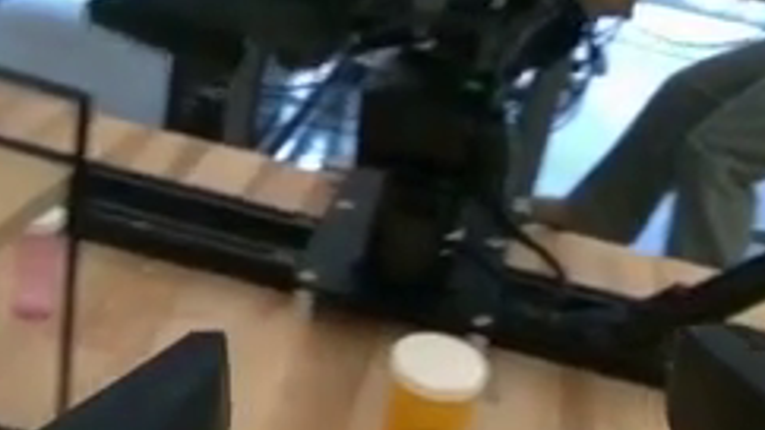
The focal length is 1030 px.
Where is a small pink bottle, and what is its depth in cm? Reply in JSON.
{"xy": [33, 282], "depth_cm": 60.0}
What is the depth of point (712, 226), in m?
2.195
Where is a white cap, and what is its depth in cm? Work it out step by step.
Location: (440, 365)
Opposite edges: (390, 366), (485, 366)
Apparent size = 485 - 390 = 95 px
Actual size ≈ 4.6 cm
Depth = focal length × actual size / apparent size = 1030 × 4.6 / 95 = 49.9 cm
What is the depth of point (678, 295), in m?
0.600
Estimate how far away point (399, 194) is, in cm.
61.5
